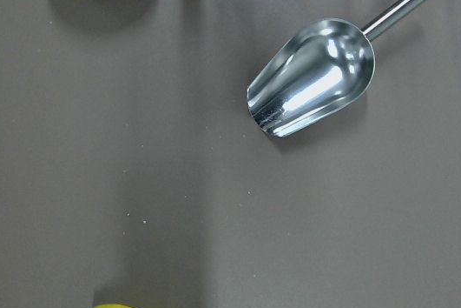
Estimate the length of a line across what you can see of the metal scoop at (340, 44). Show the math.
Real span ≈ 8.7 cm
Edge pixels: (327, 18), (364, 90)
Span in the image = √((364 - 327)² + (90 - 18)²) = 81 px
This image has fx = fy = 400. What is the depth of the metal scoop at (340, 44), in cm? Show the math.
Distance = focal length × real span / span in the image = 400 × 8.7 / 81 = 43.0 cm
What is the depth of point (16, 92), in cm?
46.1
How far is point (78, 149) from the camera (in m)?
0.448
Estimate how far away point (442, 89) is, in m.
0.455
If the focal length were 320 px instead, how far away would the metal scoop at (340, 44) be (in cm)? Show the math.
Distance = focal length × real span / span in the image = 320 × 8.7 / 81 = 34.4 cm
